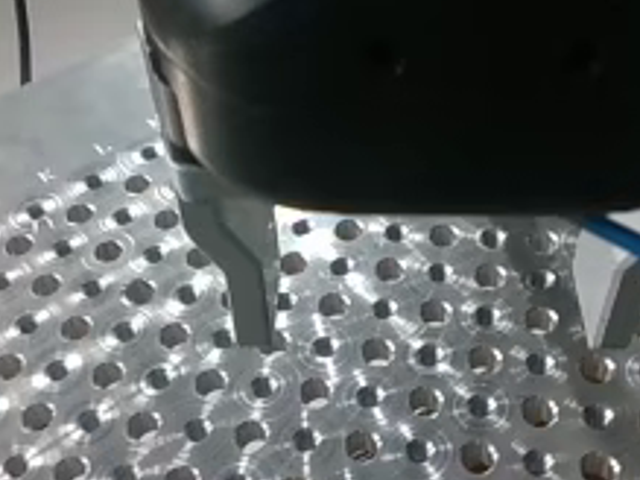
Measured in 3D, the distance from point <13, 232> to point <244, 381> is 96 mm.
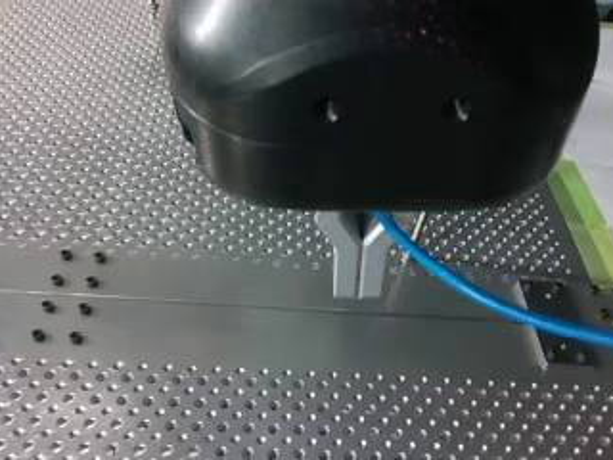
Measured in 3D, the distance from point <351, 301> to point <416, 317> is 64 mm.
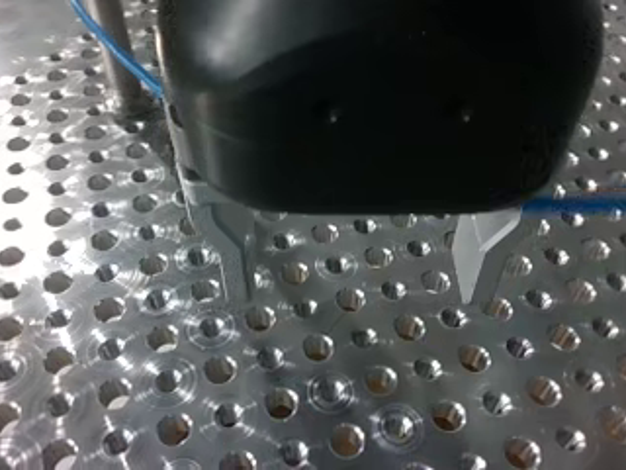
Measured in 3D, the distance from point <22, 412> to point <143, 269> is 54 mm.
